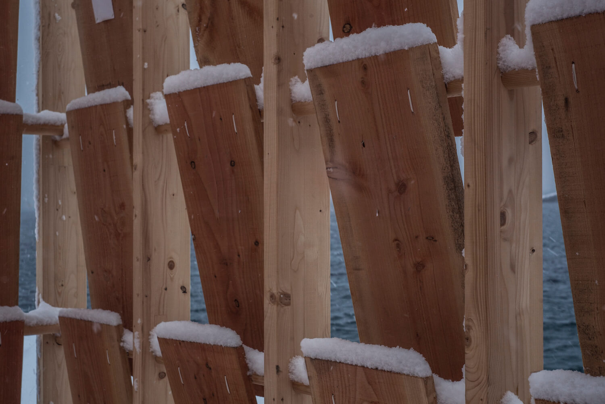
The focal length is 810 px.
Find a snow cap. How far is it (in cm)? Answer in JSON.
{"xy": [368, 44], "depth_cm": 122.6}
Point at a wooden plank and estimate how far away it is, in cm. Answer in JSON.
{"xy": [396, 198], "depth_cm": 124.4}
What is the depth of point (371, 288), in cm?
129.3
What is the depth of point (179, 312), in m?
1.651
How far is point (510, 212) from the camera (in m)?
1.163
